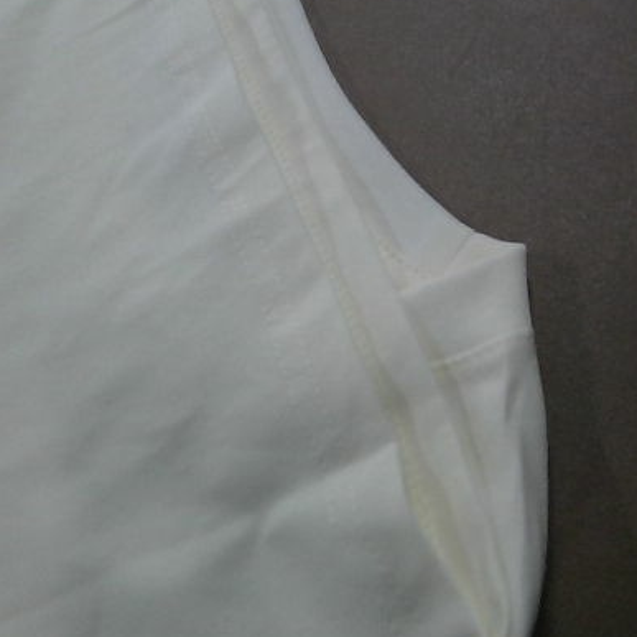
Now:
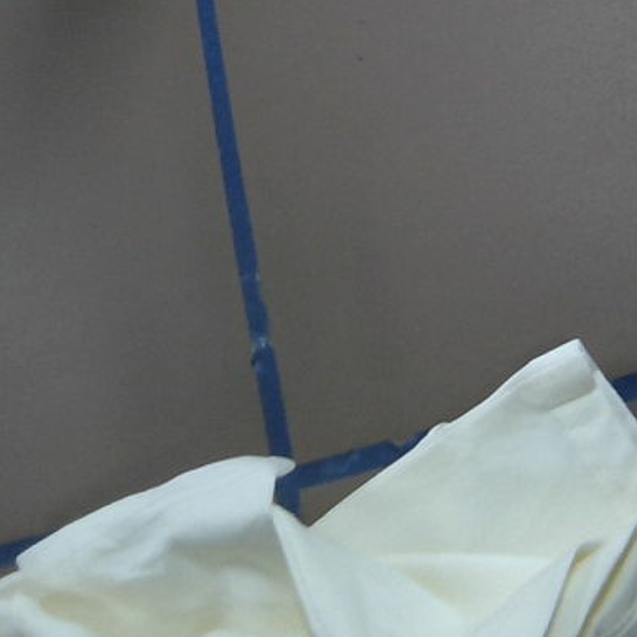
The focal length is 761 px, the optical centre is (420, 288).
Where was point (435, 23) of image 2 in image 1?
out of view
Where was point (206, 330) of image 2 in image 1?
out of view
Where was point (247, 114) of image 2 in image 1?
out of view
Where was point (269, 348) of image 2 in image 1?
out of view
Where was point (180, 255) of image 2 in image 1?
out of view
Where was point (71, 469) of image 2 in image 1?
out of view
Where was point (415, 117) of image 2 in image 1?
out of view
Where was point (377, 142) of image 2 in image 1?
out of view
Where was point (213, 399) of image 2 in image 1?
out of view
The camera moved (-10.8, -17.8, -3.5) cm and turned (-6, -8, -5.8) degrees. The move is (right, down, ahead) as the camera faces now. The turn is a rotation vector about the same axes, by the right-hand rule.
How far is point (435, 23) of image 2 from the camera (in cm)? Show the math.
Match in image 1: out of view, so can't triangulate
Estimated depth: about 35.9 cm
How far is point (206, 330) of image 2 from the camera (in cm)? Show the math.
Match in image 1: out of view, so can't triangulate
Estimated depth: about 33.7 cm
